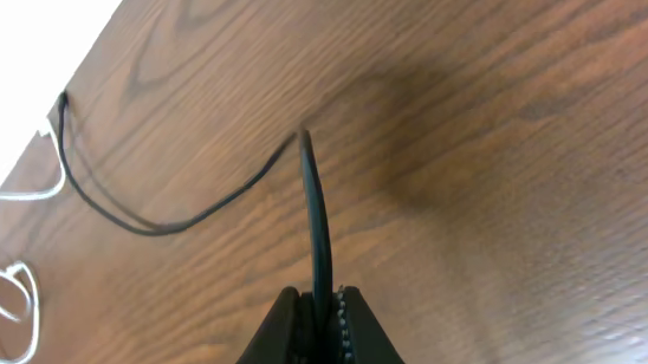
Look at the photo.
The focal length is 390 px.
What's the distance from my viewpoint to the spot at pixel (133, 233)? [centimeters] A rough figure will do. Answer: 34 cm
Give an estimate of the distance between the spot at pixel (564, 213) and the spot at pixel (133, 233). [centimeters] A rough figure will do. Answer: 33 cm
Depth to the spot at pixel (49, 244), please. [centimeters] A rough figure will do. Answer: 42 cm
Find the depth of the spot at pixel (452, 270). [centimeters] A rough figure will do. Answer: 20 cm
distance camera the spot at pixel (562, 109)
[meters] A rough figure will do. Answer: 0.18 m
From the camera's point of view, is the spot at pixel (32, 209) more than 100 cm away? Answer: no
